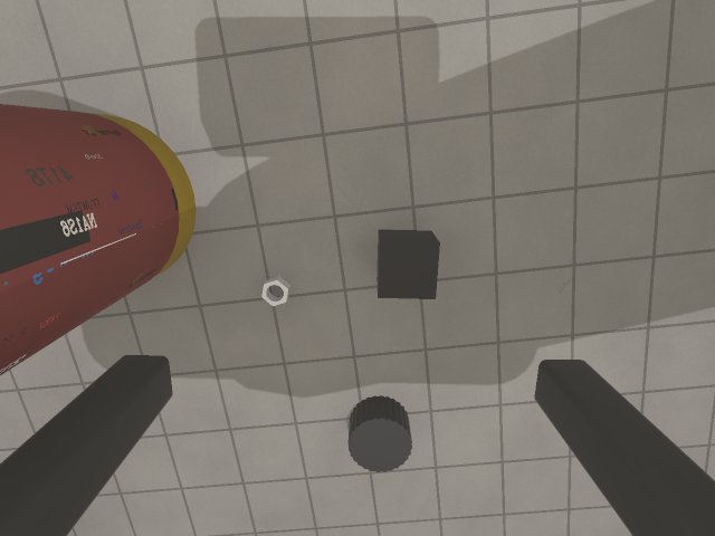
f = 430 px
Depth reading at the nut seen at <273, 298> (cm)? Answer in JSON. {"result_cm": 16.8}
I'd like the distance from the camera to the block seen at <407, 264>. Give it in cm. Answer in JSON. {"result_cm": 14.4}
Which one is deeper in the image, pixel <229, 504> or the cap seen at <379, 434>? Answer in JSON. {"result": "pixel <229, 504>"}
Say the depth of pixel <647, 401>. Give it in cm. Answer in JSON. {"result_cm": 18.0}
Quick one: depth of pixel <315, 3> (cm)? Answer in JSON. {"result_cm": 14.0}
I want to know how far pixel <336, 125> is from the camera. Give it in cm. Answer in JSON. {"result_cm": 15.1}
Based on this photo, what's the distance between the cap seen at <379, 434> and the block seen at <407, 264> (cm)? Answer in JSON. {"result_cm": 7.3}
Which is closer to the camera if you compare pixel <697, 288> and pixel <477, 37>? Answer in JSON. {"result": "pixel <477, 37>"}
